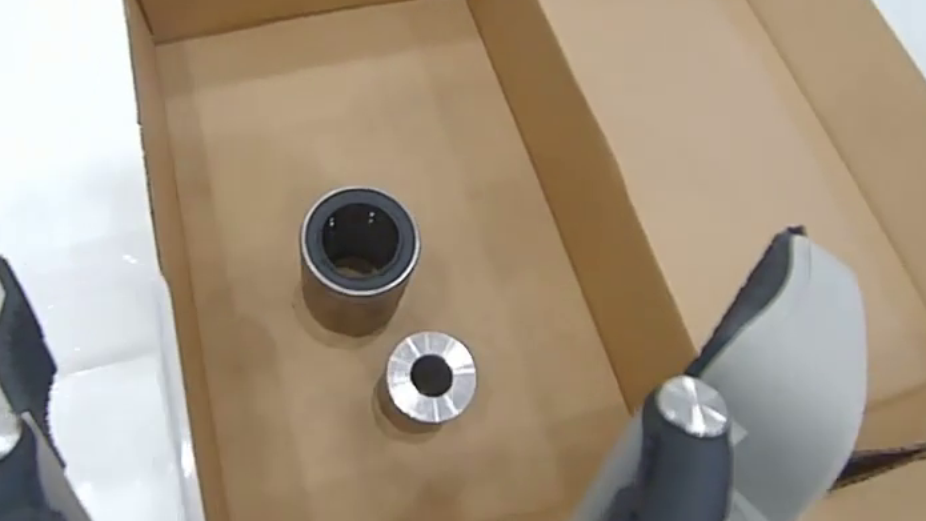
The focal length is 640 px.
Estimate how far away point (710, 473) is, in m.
0.075
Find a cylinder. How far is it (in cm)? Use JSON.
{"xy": [356, 236], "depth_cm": 30.0}
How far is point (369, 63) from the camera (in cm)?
39.0
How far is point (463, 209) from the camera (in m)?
0.354
